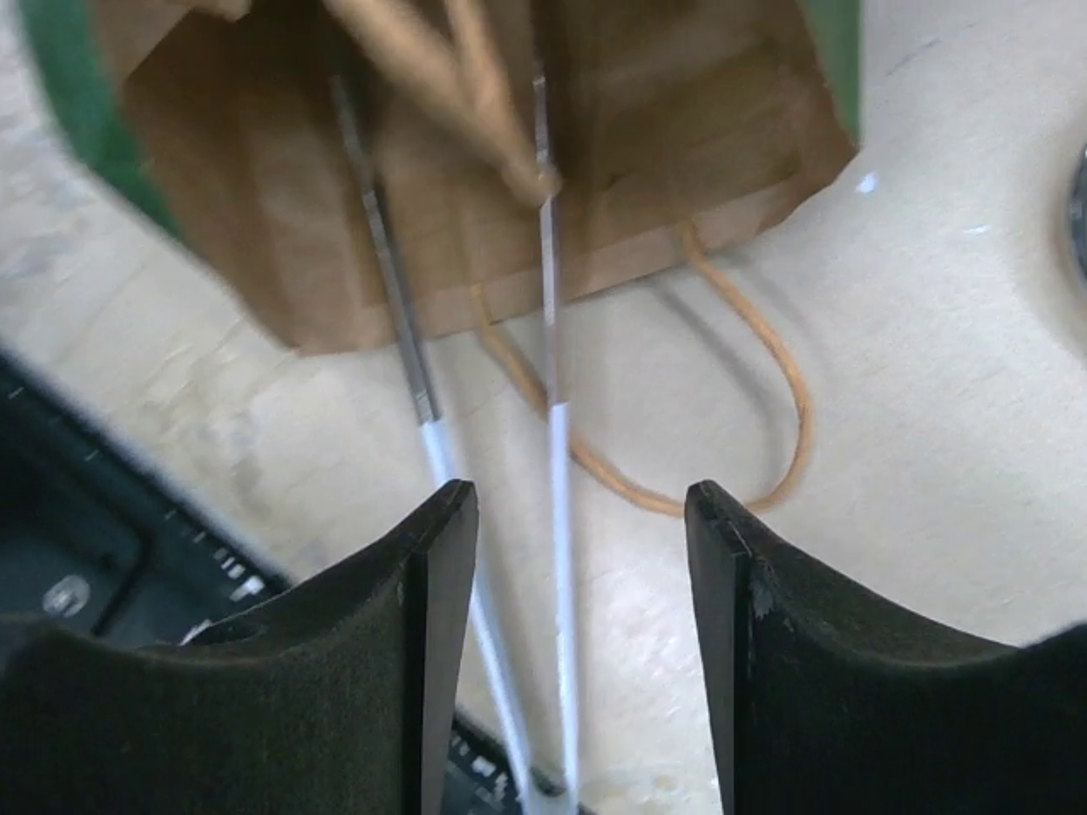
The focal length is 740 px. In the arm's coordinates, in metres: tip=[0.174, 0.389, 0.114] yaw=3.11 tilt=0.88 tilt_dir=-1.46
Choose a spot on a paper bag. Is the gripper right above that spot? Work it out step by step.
Paper bag: pixel (704, 85)
Going straight down, the gripper lands at: (636, 456)
Offset right in the picture ~ 0.024 m
Offset up in the picture ~ 0.119 m
Picture right, in the arm's axes = (cos(yaw), sin(yaw)) = (cos(3.11), sin(3.11)) = (-1.000, 0.032)
Picture up, in the arm's axes = (-sin(yaw), cos(yaw)) = (-0.032, -1.000)
Move = offset right * picture right + offset up * picture up = 0.024 * (-1.000, 0.032) + 0.119 * (-0.032, -1.000) = (-0.028, -0.118) m
Target = tip + move = (0.174, 0.389) + (-0.028, -0.118) = (0.146, 0.271) m
Length of the move = sqrt((-0.028)**2 + (-0.118)**2) = 0.121 m
Lined up (within 0.02 m)? 0.121 >= 0.02, so no
